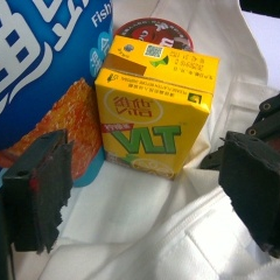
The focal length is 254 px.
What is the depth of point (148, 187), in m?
0.220
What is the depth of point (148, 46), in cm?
14.9
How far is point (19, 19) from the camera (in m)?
0.098
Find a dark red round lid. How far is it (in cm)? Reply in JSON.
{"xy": [155, 29], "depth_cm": 20.4}
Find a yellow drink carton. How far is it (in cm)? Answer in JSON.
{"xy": [153, 110], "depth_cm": 14.3}
